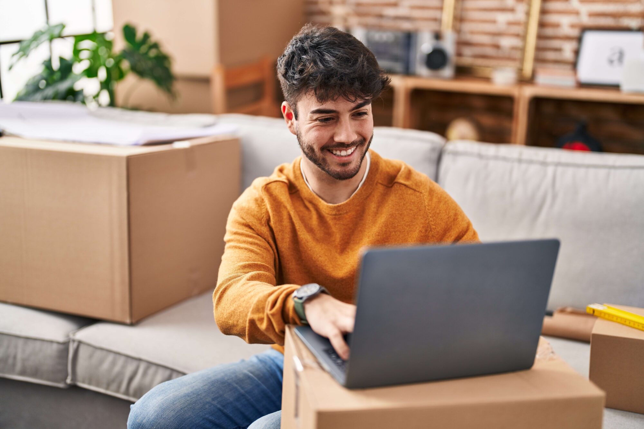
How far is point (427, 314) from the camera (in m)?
0.667
